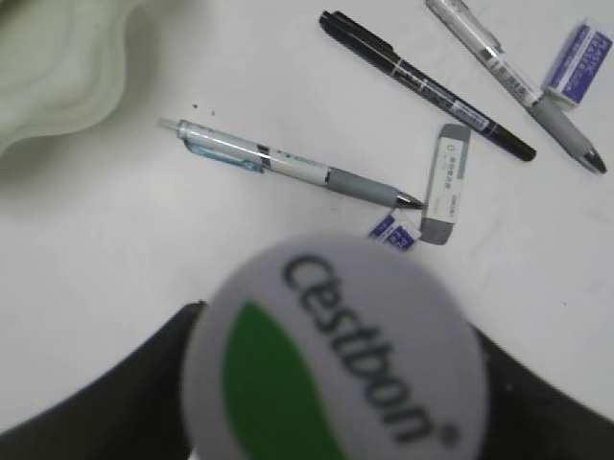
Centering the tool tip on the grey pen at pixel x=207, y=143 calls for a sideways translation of two inches to the left.
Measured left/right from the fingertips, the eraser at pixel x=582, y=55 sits six inches to the right.
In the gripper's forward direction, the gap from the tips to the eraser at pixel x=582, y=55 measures seven inches.
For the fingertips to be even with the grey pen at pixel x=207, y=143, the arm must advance six inches.
